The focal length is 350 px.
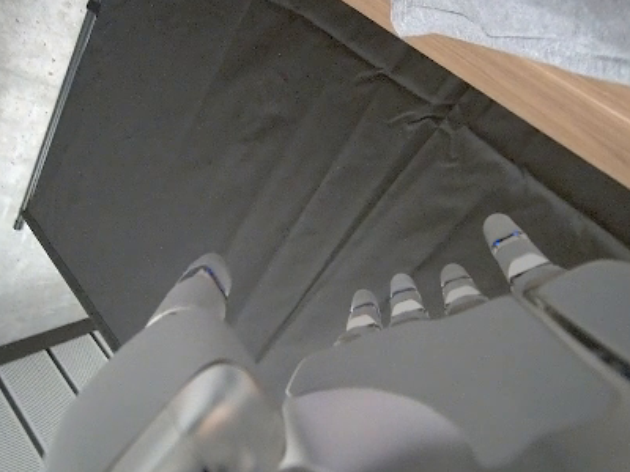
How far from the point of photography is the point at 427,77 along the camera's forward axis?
0.518m

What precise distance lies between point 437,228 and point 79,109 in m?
0.863

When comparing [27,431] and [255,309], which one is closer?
[255,309]

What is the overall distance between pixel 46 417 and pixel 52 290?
44.6 centimetres

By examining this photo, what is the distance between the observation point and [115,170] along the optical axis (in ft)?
2.586

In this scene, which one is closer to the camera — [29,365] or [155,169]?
[155,169]

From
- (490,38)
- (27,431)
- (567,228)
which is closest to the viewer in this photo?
(490,38)

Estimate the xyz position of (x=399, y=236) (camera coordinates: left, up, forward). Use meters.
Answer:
(-0.129, -0.001, 0.543)

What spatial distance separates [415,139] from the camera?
0.528 metres

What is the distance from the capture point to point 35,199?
927mm

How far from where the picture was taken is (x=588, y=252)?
1.508 feet

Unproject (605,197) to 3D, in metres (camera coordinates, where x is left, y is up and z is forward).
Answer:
(-0.363, 0.044, 0.452)

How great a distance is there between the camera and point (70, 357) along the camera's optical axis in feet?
4.856

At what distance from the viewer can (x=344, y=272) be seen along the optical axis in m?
0.579

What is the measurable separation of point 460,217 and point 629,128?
21.7 centimetres

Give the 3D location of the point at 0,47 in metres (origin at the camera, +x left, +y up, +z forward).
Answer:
(0.735, 0.404, 0.791)

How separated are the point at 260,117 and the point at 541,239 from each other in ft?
1.546

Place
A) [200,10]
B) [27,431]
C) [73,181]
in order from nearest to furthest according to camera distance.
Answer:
[200,10] < [73,181] < [27,431]

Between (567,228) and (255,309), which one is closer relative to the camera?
(567,228)

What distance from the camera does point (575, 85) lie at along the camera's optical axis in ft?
1.016

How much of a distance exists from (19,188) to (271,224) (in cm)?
89.5

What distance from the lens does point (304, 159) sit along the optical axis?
59.6 centimetres

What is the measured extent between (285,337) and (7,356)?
141.1 centimetres
